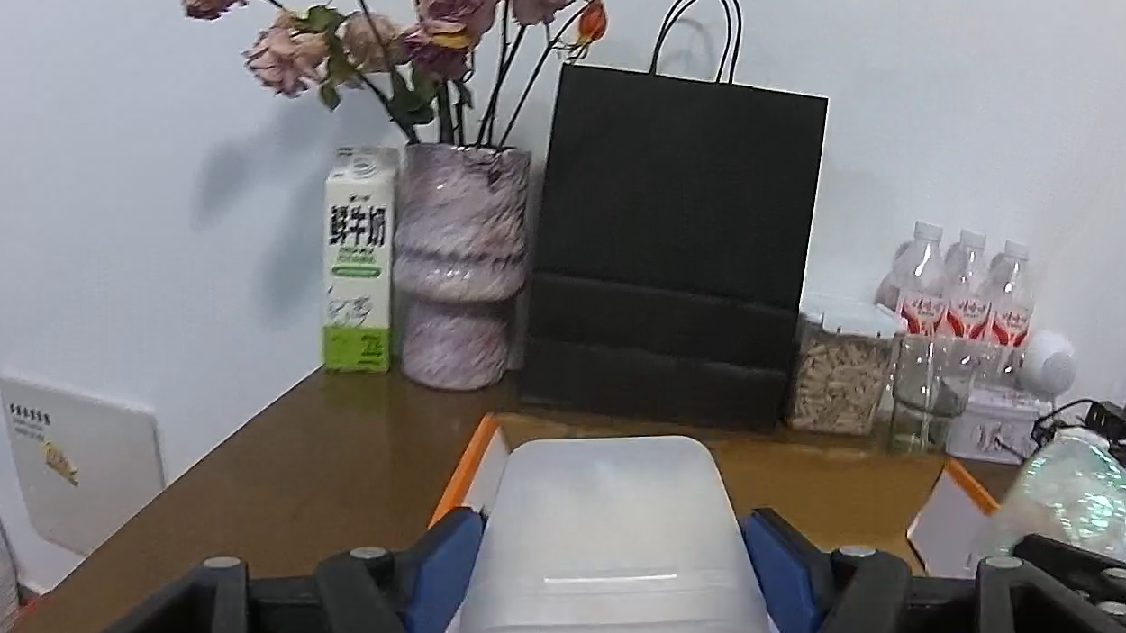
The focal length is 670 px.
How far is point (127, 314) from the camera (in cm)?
79.3
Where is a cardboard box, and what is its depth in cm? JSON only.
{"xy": [477, 447], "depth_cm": 39.5}
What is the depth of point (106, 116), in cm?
71.1
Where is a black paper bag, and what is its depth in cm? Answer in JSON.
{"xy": [676, 239], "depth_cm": 62.4}
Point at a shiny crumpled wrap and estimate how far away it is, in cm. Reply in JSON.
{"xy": [1072, 501], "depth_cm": 16.3}
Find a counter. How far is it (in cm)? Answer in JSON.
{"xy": [261, 501], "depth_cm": 42.5}
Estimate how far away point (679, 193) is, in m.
0.61
